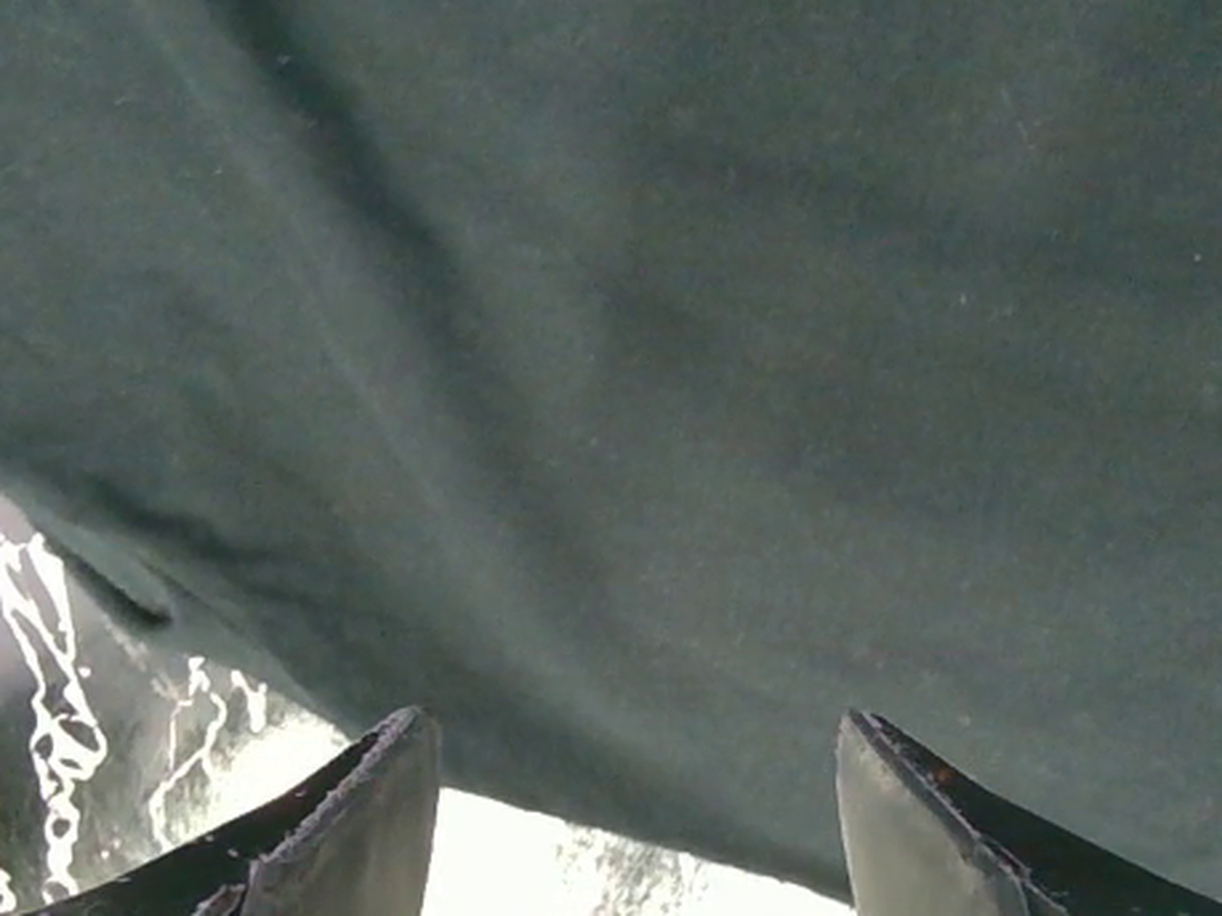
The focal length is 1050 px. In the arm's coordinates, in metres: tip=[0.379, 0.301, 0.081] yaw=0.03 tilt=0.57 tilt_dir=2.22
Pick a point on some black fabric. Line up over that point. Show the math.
Black fabric: pixel (640, 360)
Spot straight below the gripper: (753, 570)
Offset right in the image: about -0.023 m
Offset up in the image: about 0.040 m
Image right, in the arm's axes = (cos(yaw), sin(yaw)) = (cos(0.03), sin(0.03)) = (1.000, 0.030)
Image up, in the arm's axes = (-sin(yaw), cos(yaw)) = (-0.030, 1.000)
Move = offset right * image right + offset up * image up = -0.023 * (1.000, 0.030) + 0.040 * (-0.030, 1.000) = (-0.024, 0.039) m
Target = tip + move = (0.379, 0.301) + (-0.024, 0.039) = (0.355, 0.340) m
Length of the move = sqrt((-0.024)^2 + 0.039^2) = 0.046 m
Lined up already (within 0.02 m)? 0.046 >= 0.02, so no
